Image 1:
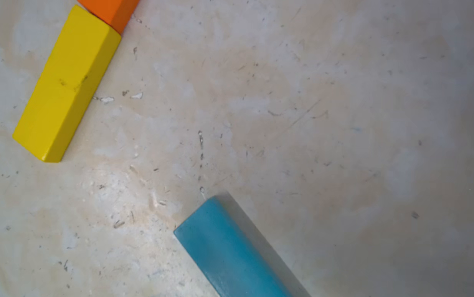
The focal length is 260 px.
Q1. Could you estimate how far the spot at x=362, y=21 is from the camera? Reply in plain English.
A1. The depth is 6.0 inches.

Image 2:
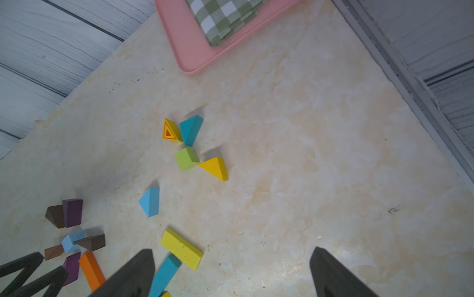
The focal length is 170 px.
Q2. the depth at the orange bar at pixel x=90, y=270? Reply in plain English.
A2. It's 14.7 inches away.

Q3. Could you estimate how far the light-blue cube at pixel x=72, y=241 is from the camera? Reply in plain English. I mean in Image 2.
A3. Estimated at 15.1 inches.

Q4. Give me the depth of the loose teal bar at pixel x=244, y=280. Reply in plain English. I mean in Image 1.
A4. 5.4 inches, roughly.

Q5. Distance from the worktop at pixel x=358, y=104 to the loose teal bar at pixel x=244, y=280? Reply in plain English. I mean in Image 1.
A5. That's roughly 4.2 inches.

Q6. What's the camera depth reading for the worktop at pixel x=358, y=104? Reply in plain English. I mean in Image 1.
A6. About 5.9 inches from the camera.

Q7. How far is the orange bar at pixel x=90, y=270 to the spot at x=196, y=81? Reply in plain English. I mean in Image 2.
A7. My estimate is 17.9 inches.

